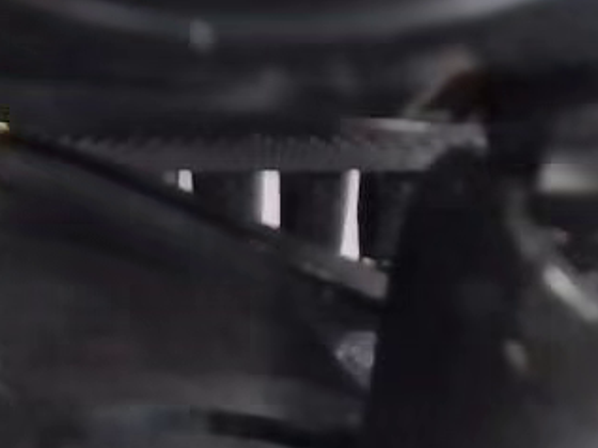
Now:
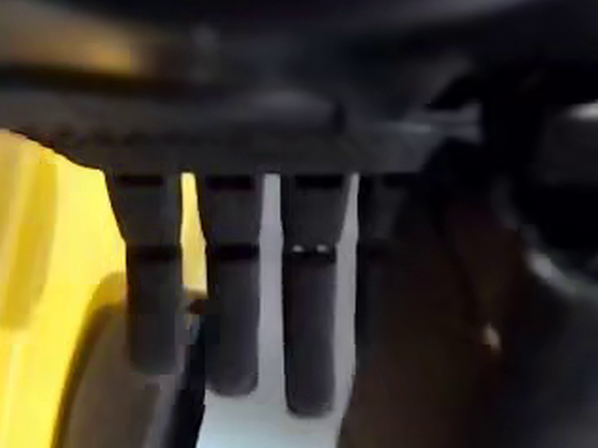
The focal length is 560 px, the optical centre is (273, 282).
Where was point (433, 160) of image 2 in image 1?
on the gripper
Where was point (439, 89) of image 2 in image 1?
on the gripper
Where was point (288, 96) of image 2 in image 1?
on the gripper
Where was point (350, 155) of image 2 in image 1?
on the gripper
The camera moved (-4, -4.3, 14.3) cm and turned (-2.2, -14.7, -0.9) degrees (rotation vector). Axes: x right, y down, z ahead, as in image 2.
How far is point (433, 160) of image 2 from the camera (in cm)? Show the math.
Same point in image 1: it moves with the camera, so can't triangulate
Depth ≈ 6.0 cm
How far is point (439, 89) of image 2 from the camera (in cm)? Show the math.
Same point in image 1: it moves with the camera, so can't triangulate
Depth ≈ 4.8 cm
